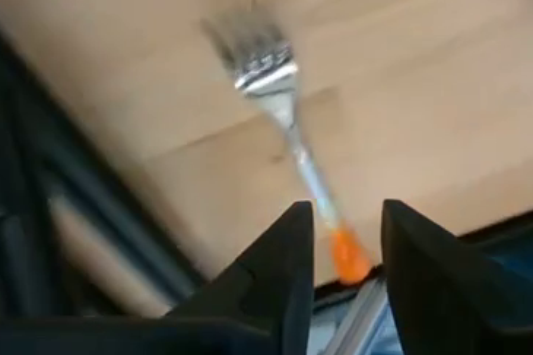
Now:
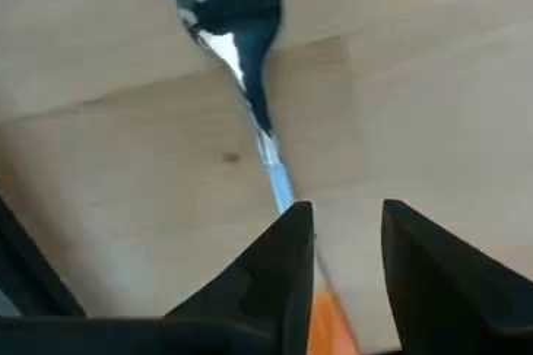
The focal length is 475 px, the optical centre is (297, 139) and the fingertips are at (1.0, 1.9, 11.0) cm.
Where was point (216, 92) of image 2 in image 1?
[263, 127]
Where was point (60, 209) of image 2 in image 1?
[178, 204]
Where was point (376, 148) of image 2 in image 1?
[365, 142]
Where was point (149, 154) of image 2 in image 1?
[226, 165]
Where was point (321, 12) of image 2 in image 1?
[320, 77]
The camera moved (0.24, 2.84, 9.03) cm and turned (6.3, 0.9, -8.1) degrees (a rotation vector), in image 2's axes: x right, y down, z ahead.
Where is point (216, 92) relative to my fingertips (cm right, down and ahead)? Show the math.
In image 1: (263, 127)
Lens distortion: small
Without the rotation = (263, 127) rotated by (-6.3, -0.9, 8.1) degrees = (254, 174)
Parallax in y = 174 − 92 = 82 px
Pixels from centre = 174 − 139 = 35 px
Depth = (focal length × move down − pixels from centre × move ahead) ÷ parallax = (475 × 2.84 − 35 × 9.03) ÷ 82 = (1349 − 316.05) ÷ 82 = 1032.95 ÷ 82 = 12.6 cm
Right of the camera = (x − centre x) × depth ÷ focal length = (216 − 297) × 12.6 ÷ 475 = -2.1 cm
Down from the camera = (y − centre y) × depth ÷ focal length = (92 − 139) × 12.6 ÷ 475 = -1.2 cm
Offset = (right, down, depth) − fingertips = (-2.1, -1.2, 12.6) − (1.0, 1.9, 11.0) = (-3.1, -3.1, 1.6) cm
Between the fingers? no
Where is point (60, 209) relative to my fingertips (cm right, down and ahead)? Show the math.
In image 1: (178, 204)
Lens distortion: small
Without the rotation = (178, 204) rotated by (-6.3, -0.9, 8.1) degrees = (156, 240)
Parallax in x = 156 − 60 = 96 px
Pixels from centre = 156 − 297 = -141 px
Depth = (focal length × move right − pixels from centre × move ahead) ÷ parallax = (475 × 0.24 − (-141) × 9.03) ÷ 96 = (114 − (-1273.23)) ÷ 96 = 1387.23 ÷ 96 = 14.5 cm
Right of the camera = (x − centre x) × depth ÷ focal length = (60 − 297) × 14.5 ÷ 475 = -7.2 cm
Down from the camera = (y − centre y) × depth ÷ focal length = (209 − 139) × 14.5 ÷ 475 = 2.1 cm
Offset = (right, down, depth) − fingertips = (-7.2, 2.1, 14.5) − (1.0, 1.9, 11.0) = (-8.2, 0.2, 3.5) cm
Between the fingers? no
